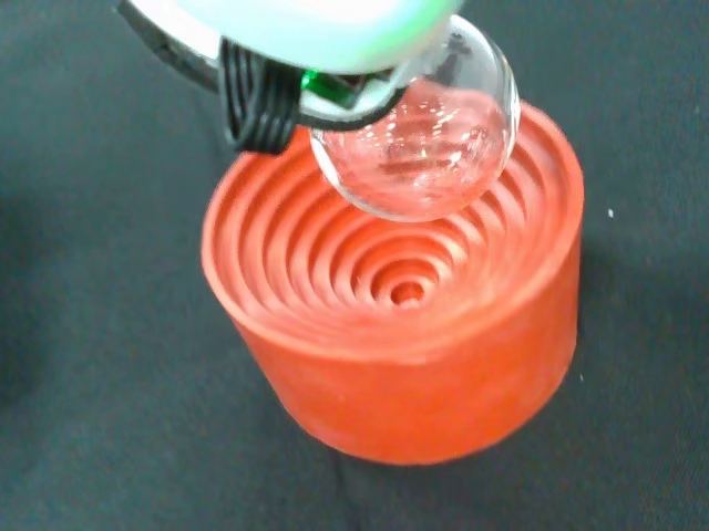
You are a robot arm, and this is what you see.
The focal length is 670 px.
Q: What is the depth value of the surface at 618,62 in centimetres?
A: 26.1cm
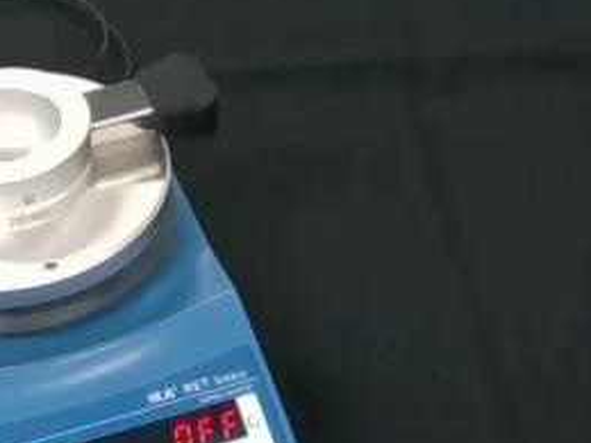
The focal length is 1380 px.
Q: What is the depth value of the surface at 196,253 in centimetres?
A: 61.2cm
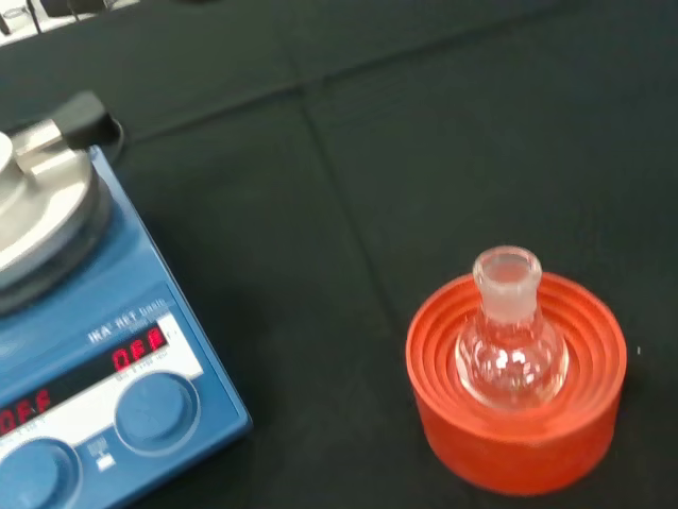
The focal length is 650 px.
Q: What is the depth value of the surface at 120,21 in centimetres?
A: 78.3cm
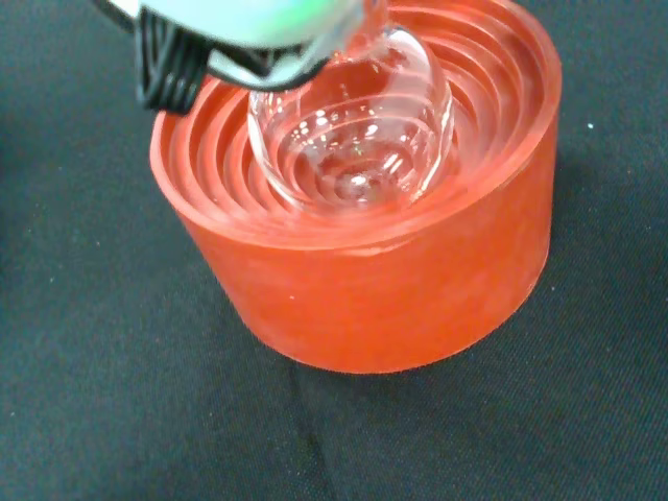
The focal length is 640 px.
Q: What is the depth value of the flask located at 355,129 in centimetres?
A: 14.6cm
